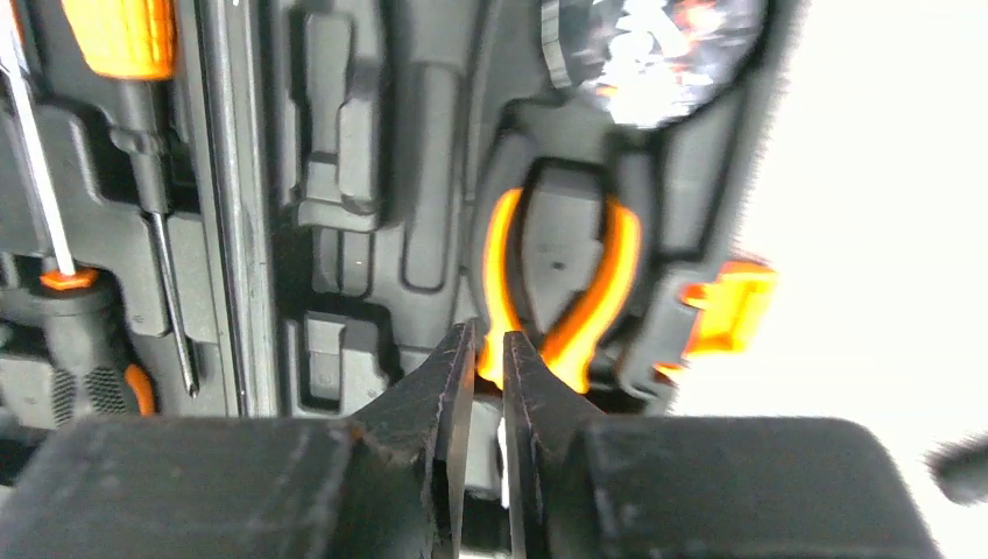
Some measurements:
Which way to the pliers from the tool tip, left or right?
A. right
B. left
A.
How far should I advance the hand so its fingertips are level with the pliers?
0.4 inches
